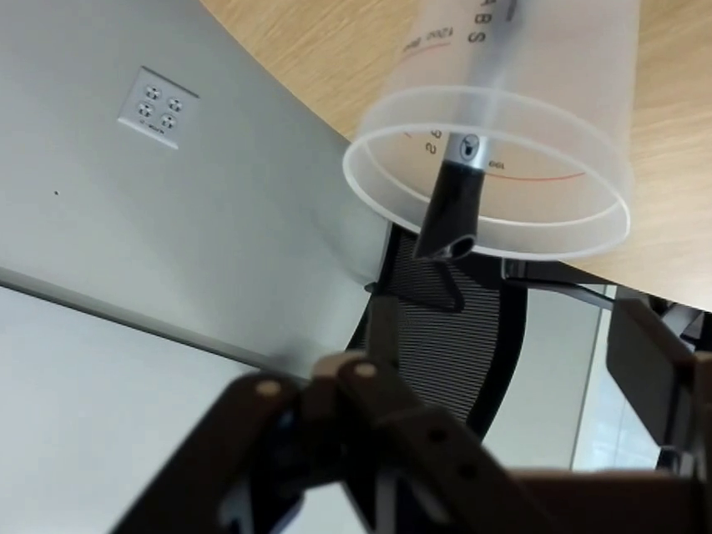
Query: how far between the cup located at x=561, y=113 and the outlet located at x=158, y=107
(in cm)
Result: 118 centimeters
Query: How far is the outlet located at x=158, y=107 from where the picture was taken, in cm?
Result: 121 centimeters
Query: Need the closer of pixel x=410, y=345 and the cup located at x=561, y=113 to the camera.
Result: the cup located at x=561, y=113
Query: How far into the scene is pixel x=519, y=404, counting from the camera, in cm?
Result: 182 centimeters
Query: How far back from the lens is pixel x=84, y=66, in cm?
Result: 115 centimeters
Query: Tell me the distance from the camera to pixel x=190, y=45. (in cm)
Result: 125 centimeters
Query: Work out how far pixel x=116, y=377 is from the camera's viewpoint. (in cm)
Result: 115 centimeters
